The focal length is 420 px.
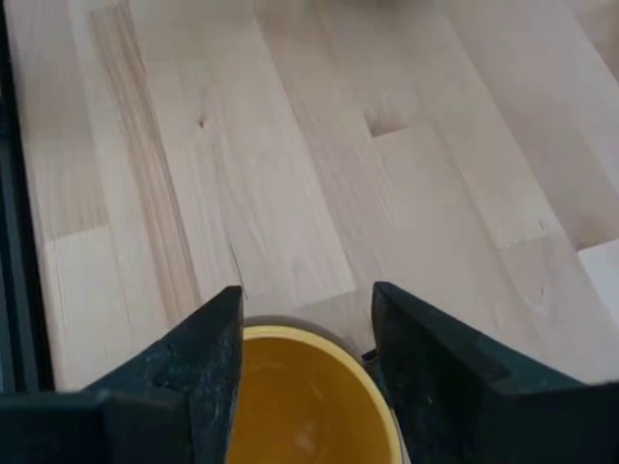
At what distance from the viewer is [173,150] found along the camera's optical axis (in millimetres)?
281

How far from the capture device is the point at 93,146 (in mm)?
278

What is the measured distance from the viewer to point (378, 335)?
4.07 inches

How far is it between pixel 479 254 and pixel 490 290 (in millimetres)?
23

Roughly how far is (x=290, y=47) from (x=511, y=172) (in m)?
0.18

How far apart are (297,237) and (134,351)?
12.1cm

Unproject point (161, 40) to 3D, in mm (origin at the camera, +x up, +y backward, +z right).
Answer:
(146, -308, -113)

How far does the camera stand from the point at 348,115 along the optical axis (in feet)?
0.98

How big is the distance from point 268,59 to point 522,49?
192 mm

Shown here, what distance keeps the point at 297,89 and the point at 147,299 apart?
0.18 metres

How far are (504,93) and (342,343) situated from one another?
216 millimetres

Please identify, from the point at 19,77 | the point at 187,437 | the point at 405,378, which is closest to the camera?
the point at 187,437

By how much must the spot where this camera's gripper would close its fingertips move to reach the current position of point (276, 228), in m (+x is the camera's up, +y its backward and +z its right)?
(0.021, -0.161, -0.022)

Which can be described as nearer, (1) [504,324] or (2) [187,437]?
(2) [187,437]

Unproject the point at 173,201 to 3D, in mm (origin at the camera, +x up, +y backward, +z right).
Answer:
(20, -270, -90)

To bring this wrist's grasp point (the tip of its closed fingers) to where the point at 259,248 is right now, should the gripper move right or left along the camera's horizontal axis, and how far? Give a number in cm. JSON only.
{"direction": "left", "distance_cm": 3.2}

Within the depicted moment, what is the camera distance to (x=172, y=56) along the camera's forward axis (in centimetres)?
30.5

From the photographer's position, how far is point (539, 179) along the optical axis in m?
0.30

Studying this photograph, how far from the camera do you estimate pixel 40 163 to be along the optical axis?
271 mm

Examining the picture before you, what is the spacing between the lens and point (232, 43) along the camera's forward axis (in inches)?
12.28

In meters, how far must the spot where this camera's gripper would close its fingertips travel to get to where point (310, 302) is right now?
0.15

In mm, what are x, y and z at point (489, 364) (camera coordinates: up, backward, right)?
(-21, -68, 28)

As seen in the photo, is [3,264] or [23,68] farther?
[23,68]

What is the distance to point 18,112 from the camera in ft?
0.93

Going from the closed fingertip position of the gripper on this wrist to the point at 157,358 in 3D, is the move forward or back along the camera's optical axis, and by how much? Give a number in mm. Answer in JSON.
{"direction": "back", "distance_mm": 46}

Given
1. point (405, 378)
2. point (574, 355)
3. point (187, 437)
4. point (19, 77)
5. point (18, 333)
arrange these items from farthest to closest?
1. point (19, 77)
2. point (574, 355)
3. point (18, 333)
4. point (405, 378)
5. point (187, 437)

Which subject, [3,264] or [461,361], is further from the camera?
[3,264]
